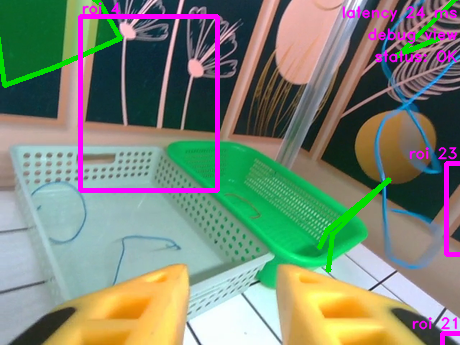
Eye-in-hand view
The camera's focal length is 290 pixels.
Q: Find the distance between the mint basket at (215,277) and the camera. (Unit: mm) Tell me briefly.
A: Looks like 315 mm.
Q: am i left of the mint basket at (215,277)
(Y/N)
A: N.
